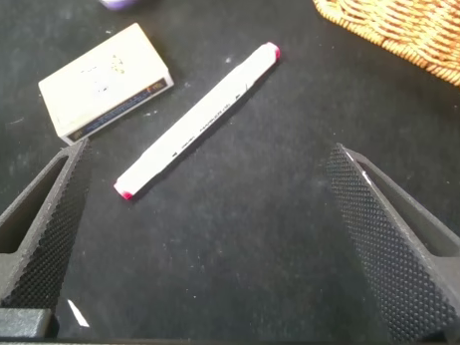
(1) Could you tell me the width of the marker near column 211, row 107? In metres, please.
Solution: 0.017 metres.
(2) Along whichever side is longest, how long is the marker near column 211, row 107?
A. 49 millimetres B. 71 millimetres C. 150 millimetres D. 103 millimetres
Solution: C
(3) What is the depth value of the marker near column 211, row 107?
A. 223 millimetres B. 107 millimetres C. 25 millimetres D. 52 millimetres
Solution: A
